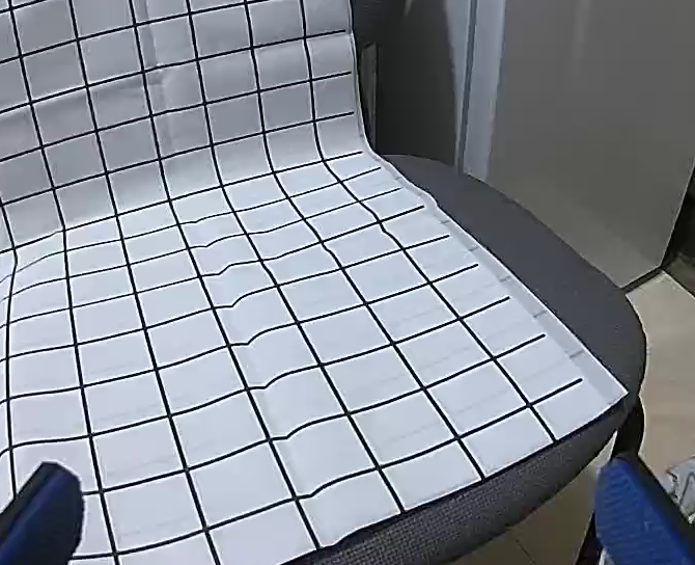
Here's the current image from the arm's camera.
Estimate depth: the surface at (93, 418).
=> The depth is 13.3 in.
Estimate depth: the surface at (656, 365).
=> The depth is 37.6 in.
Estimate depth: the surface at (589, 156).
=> The depth is 30.5 in.
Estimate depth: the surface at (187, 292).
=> The depth is 16.8 in.
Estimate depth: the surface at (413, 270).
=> The depth is 17.1 in.
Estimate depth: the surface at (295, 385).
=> The depth is 14.0 in.
